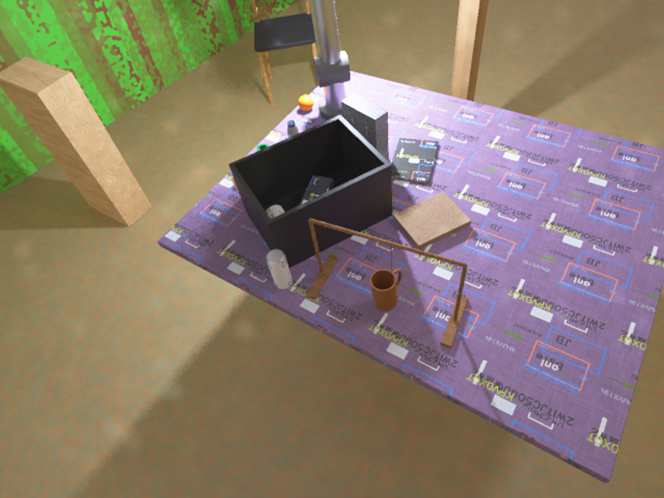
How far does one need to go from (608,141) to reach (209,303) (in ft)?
6.41

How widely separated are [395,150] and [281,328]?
43.52 inches

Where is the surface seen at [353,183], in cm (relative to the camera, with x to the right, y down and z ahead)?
(6.0, -18.7, 132.0)

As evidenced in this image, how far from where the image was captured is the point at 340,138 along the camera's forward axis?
1.58 metres

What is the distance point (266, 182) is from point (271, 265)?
36.7 cm

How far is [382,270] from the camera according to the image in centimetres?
121.6

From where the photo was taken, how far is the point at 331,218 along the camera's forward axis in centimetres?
137.5

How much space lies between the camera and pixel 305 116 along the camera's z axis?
1906mm

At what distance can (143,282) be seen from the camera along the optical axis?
8.583ft

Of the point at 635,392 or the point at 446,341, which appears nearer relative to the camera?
the point at 446,341

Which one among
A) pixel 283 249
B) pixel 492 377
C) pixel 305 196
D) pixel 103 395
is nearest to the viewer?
pixel 492 377

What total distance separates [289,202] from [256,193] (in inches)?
4.78

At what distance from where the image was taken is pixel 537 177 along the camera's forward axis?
155.3cm

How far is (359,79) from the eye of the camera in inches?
79.94

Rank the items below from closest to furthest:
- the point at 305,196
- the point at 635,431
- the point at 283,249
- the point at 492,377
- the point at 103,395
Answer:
the point at 492,377 → the point at 283,249 → the point at 305,196 → the point at 635,431 → the point at 103,395

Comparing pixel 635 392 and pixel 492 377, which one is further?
pixel 635 392

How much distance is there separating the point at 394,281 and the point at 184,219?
2.691 feet

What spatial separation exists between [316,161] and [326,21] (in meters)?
0.49

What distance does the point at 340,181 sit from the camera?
5.393 feet

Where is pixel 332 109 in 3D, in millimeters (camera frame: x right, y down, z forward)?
(2, -556, 1851)

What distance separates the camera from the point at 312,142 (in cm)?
152.6

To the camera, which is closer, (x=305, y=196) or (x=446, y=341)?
(x=446, y=341)

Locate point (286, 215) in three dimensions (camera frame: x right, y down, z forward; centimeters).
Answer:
(-12.3, -9.2, 127.1)
